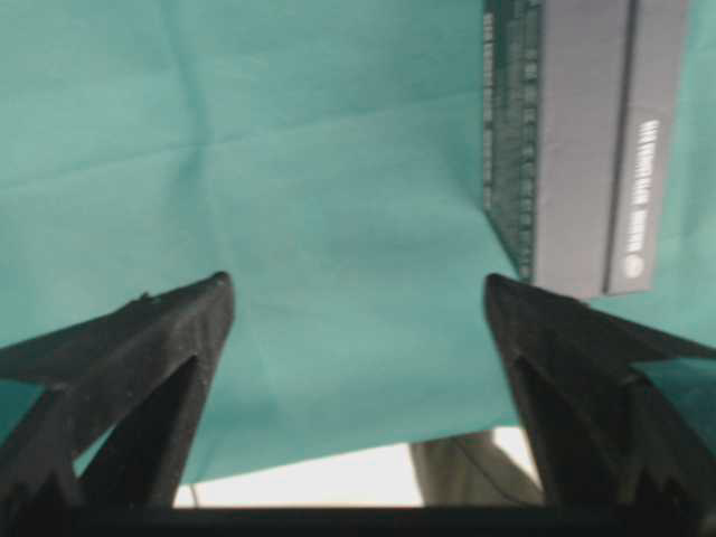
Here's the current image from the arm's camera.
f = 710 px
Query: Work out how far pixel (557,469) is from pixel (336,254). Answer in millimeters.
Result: 277
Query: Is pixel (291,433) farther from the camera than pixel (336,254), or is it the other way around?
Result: pixel (291,433)
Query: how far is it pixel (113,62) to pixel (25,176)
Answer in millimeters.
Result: 77
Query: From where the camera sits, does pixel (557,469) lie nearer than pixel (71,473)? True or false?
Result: false
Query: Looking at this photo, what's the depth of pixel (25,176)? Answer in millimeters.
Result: 356
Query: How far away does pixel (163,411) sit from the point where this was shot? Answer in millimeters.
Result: 137
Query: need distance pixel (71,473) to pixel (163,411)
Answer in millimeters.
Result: 43
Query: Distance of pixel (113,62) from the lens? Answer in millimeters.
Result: 332
